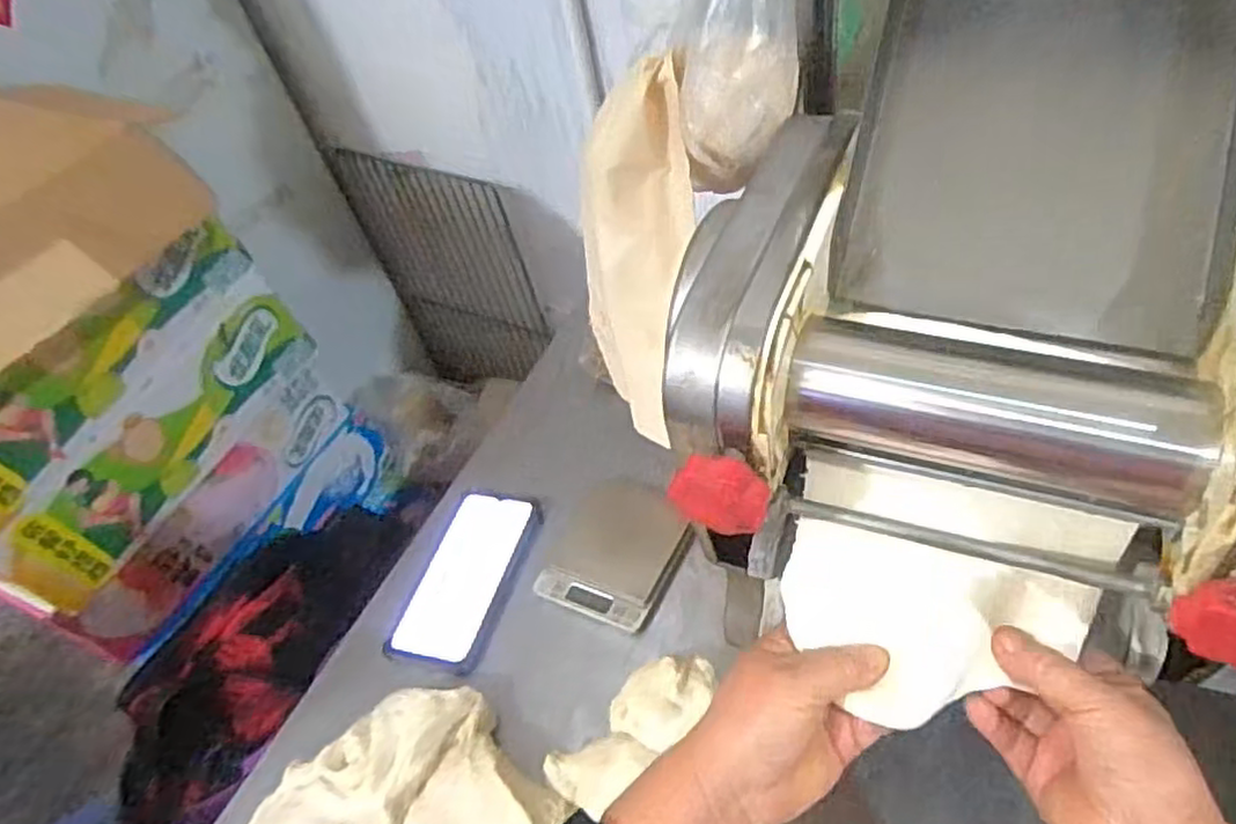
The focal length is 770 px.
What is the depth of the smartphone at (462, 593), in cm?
67.7
